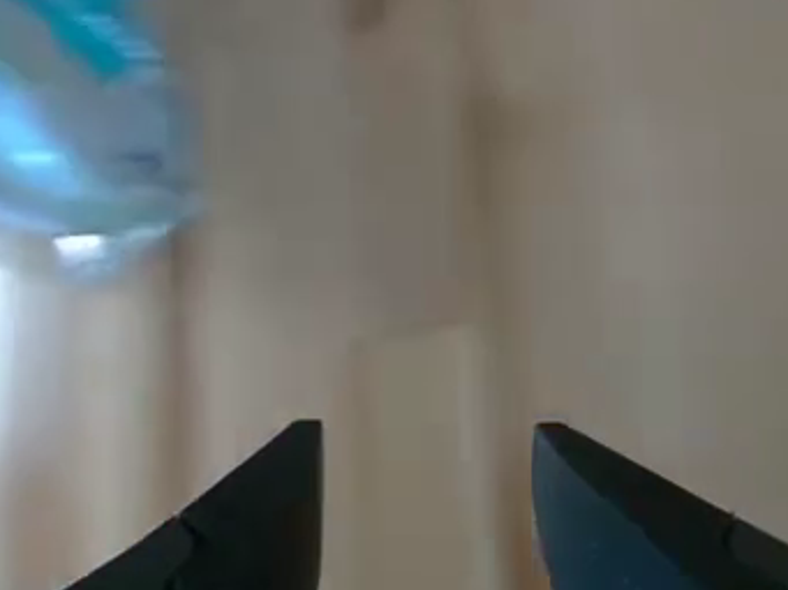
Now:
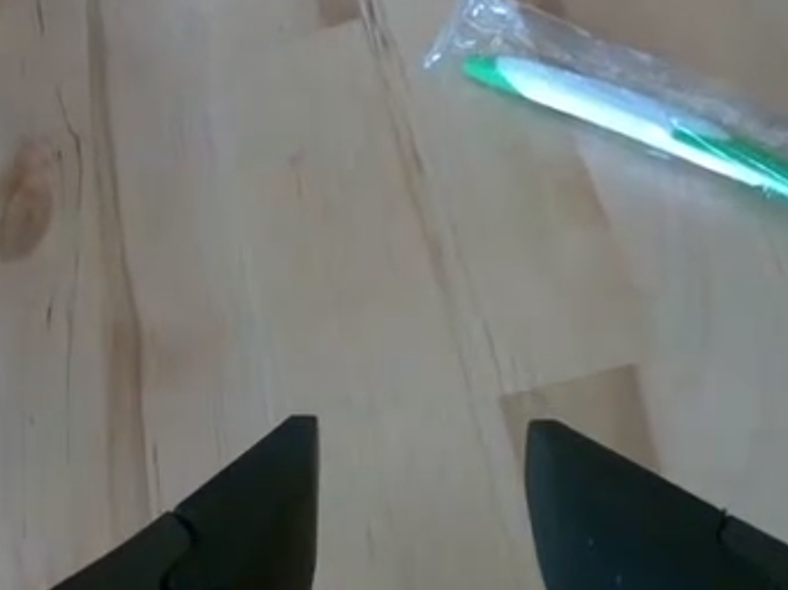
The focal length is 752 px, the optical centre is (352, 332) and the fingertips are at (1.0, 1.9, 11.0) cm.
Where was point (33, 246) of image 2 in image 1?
[386, 14]
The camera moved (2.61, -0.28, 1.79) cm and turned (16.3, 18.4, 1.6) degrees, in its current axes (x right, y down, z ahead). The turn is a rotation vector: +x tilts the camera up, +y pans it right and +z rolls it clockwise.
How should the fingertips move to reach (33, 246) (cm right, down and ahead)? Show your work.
Same point in image 1: (386, 14)
Lens distortion: small
Without the rotation = (386, 14) rotated by (-16.3, -18.4, -1.6) degrees = (138, 242)
Shift in x = 138 - 33 = 105 px
Pixels from centre = 138 - 352 = -214 px
Depth = (focal length * move right - pixels from centre * move ahead) / shift = (752 * 2.61 - (-214) * 1.79) / 105 = (1962.72 - (-383.06)) / 105 = 2345.78 / 105 = 22.3 cm
Right of the camera = (x - centre x) * depth / focal length = (33 - 352) * 22.3 / 752 = -9.5 cm
Down from the camera = (y - centre y) * depth / focal length = (246 - 332) * 22.3 / 752 = -2.6 cm
From the fingertips = (right, down, depth) - fingertips = (-9.5, -2.6, 22.3) - (1.0, 1.9, 11.0) = (-10.5, -4.5, 11.3) cm
Between the fingers? no
